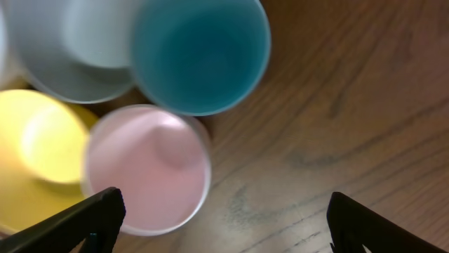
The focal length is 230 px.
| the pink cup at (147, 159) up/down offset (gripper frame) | down 3.8 centimetres |
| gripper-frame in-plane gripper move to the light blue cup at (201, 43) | left 1.8 centimetres and up 5.4 centimetres |
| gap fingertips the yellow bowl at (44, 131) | 21.3 centimetres |
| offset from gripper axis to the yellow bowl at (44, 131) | left 17.3 centimetres and down 2.4 centimetres |
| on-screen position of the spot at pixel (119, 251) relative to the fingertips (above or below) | below |
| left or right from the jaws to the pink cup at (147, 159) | left |
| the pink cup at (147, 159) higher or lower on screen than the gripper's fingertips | higher |
